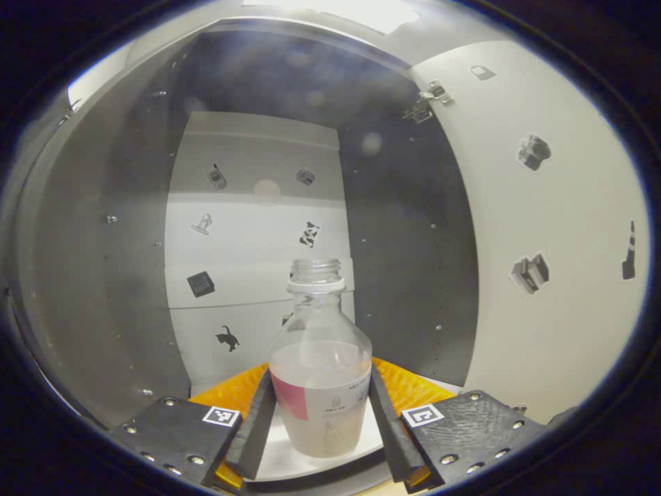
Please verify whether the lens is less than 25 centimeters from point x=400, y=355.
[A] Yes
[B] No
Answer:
A
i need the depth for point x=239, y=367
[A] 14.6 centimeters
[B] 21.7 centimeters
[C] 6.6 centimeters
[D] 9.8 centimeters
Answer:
D
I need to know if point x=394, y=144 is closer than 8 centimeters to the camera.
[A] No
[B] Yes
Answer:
A
